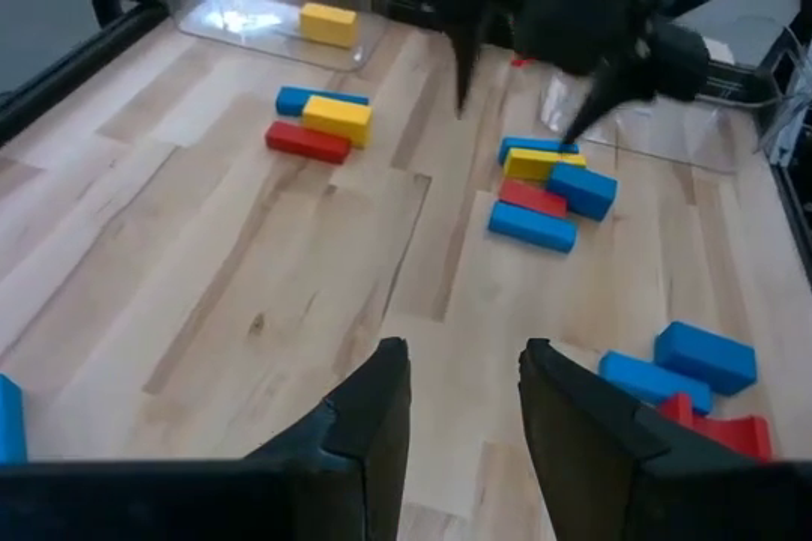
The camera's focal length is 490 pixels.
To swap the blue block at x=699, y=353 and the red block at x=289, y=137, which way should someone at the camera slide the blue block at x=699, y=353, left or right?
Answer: left
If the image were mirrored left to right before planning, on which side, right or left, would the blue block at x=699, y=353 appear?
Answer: left
